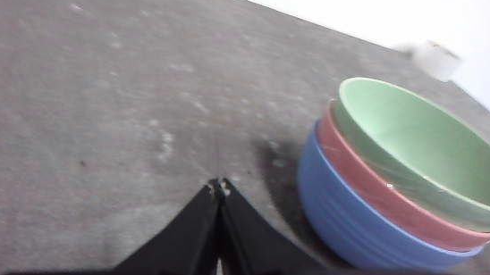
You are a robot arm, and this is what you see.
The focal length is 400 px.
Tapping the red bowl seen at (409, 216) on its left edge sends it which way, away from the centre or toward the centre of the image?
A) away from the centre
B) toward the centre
A
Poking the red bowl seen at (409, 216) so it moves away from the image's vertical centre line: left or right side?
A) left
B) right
A
